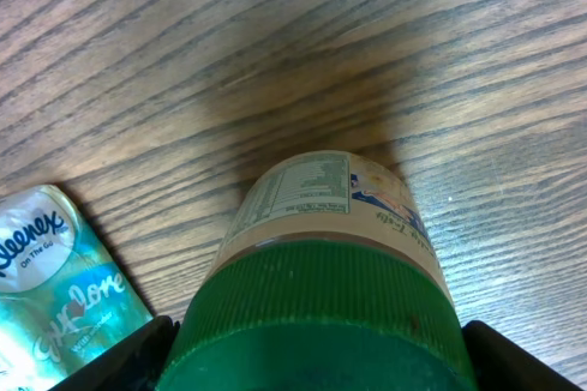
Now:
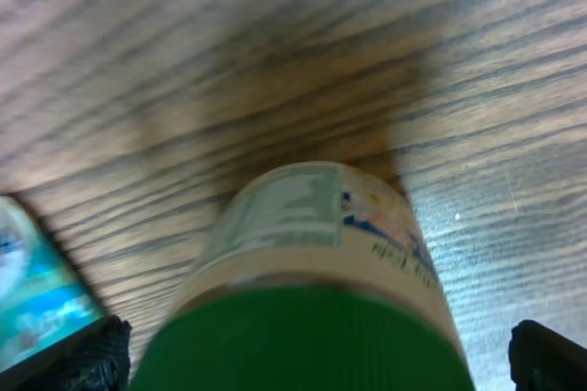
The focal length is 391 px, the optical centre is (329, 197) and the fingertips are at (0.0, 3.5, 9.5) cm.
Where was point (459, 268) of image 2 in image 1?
[452, 245]
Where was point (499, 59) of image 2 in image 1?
[484, 60]
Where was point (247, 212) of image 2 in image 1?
[272, 190]
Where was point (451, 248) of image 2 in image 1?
[445, 228]
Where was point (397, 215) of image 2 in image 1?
[397, 193]
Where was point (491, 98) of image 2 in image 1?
[477, 94]
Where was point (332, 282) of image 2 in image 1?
[345, 239]
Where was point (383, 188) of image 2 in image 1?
[384, 172]
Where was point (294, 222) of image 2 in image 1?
[312, 196]
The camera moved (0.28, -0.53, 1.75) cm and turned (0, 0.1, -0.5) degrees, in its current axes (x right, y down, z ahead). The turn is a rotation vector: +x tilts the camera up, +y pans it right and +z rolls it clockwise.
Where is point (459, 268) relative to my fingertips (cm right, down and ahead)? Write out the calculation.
Match in image 1: (452, 245)
Lens distortion: small
With the camera's turn undone = (452, 245) rotated by (0, -0.1, 0.5) degrees = (451, 246)
Shift in y = 246 - 268 = -22 px
Pixels from centre = 246 - 197 = 49 px
Depth = (focal length * move down - pixels from centre * move ahead) / shift = (391 * (-0.53) - 49 * 1.75) / (-22) = (-207.23 - 85.75) / (-22) = -292.98 / (-22) = 13.3 cm
Right of the camera = (x - centre x) * depth / focal length = (459 - 329) * 13.3 / 391 = 4.4 cm
Down from the camera = (y - centre y) * depth / focal length = (268 - 197) * 13.3 / 391 = 2.4 cm
Offset = (right, down, depth) - fingertips = (4.4, 2.4, 13.3) - (0.0, 3.5, 9.5) = (4.4, -1.1, 3.8) cm
If I closed now, would that point be between the fingertips? no
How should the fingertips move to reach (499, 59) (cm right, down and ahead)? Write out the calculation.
Match in image 1: (484, 60)
Lens distortion: small
With the camera's turn undone = (484, 60) rotated by (0, -0.1, 0.5) degrees = (484, 61)
Shift in x = 484 - 499 = -15 px
Pixels from centre = 484 - 329 = 155 px
Depth = (focal length * move right - pixels from centre * move ahead) / shift = (391 * 0.28 - 155 * 1.75) / (-15) = (109.48 - 271.25) / (-15) = -161.77 / (-15) = 10.8 cm
Right of the camera = (x - centre x) * depth / focal length = (499 - 329) * 10.8 / 391 = 4.7 cm
Down from the camera = (y - centre y) * depth / focal length = (59 - 197) * 10.8 / 391 = -3.8 cm
Offset = (right, down, depth) - fingertips = (4.7, -3.8, 10.8) - (0.0, 3.5, 9.5) = (4.7, -7.3, 1.3) cm
If I closed now, would that point be between the fingertips? no
